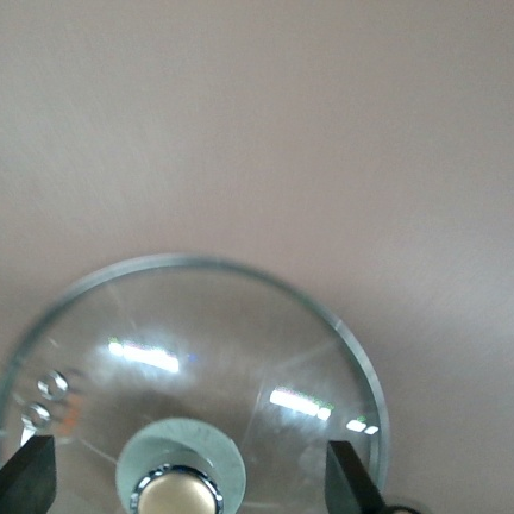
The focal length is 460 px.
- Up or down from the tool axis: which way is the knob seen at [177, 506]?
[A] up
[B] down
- [B] down
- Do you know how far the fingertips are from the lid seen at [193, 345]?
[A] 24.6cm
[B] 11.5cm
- [B] 11.5cm
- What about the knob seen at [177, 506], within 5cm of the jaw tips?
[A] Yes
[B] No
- [B] No
